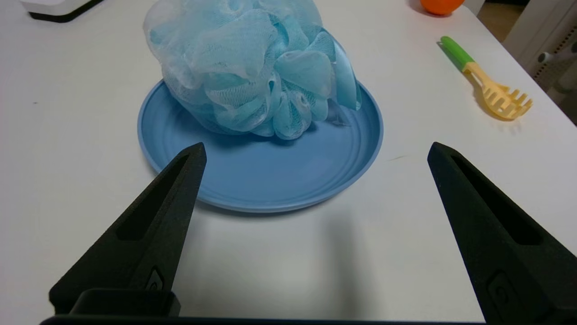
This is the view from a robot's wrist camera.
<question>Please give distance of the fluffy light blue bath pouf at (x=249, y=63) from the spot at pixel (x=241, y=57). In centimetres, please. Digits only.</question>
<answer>0.6</answer>
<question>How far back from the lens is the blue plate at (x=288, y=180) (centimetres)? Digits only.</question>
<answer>22.6</answer>
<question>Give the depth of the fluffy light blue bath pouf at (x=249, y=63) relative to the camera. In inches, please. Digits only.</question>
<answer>6.7</answer>
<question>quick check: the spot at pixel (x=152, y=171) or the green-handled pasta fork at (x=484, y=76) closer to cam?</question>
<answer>spot at pixel (x=152, y=171)</answer>
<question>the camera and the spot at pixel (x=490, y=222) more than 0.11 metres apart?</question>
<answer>no</answer>
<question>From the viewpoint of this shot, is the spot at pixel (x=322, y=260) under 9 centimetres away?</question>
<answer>no</answer>
